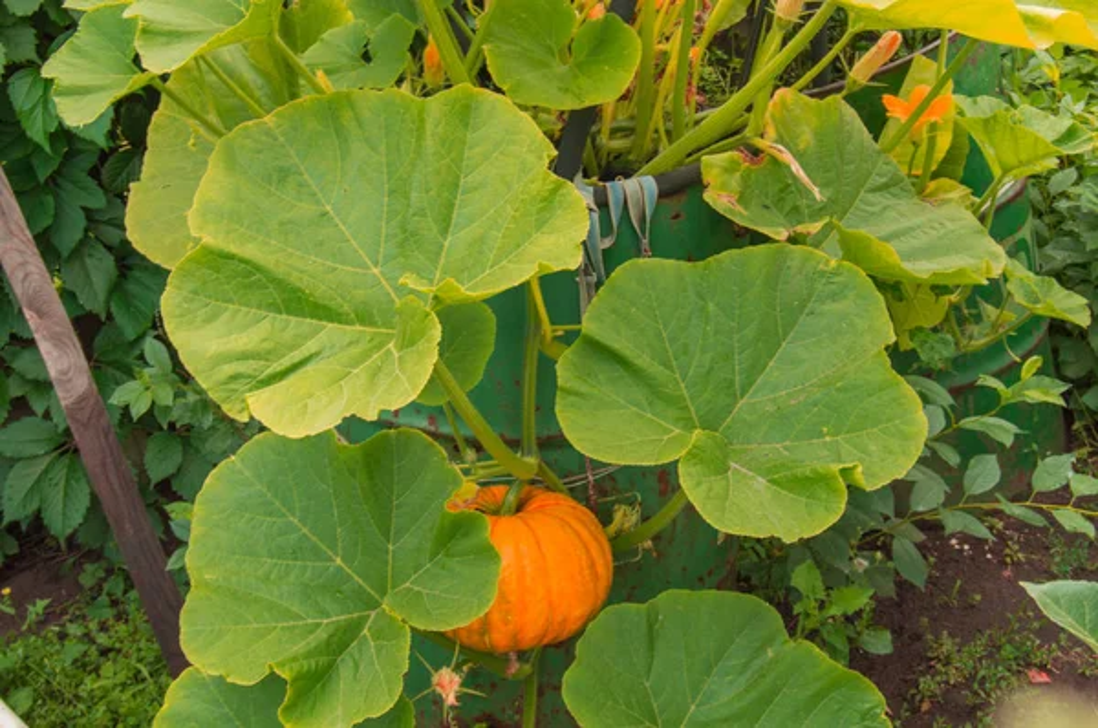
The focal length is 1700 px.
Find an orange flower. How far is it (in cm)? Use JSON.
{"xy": [914, 103], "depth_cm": 170.4}
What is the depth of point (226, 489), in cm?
153.8
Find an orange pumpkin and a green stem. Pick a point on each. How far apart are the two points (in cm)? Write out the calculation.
Orange pumpkin: pixel (540, 571), depth ≈ 160.5 cm
Green stem: pixel (531, 379), depth ≈ 166.1 cm
Offset in the image plane ≈ 18.2 cm
Depth offset = 166.1 - 160.5 = 5.6 cm
Distance = sqrt(offset in the image plane^2 + depth offset^2) = sqrt(18.2^2 + 5.6^2) = 19.0 cm
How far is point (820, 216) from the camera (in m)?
1.662
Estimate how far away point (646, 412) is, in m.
1.531
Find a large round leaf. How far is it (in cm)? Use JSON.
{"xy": [359, 247], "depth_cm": 148.9}
